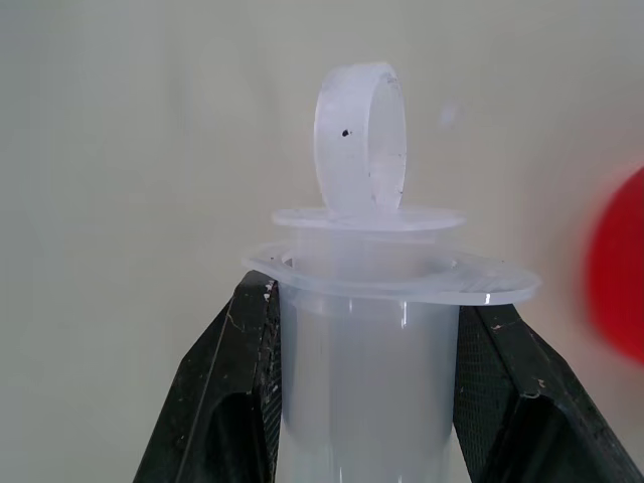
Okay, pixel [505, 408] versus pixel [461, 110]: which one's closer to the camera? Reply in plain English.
In the comparison between pixel [505, 408] and pixel [461, 110], the closer to the camera is pixel [505, 408].

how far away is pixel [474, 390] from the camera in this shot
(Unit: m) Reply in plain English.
The camera sees pixel [474, 390] at a depth of 0.070 meters.

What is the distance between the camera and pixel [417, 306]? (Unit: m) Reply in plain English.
Pixel [417, 306] lies at roughly 0.071 meters from the camera.

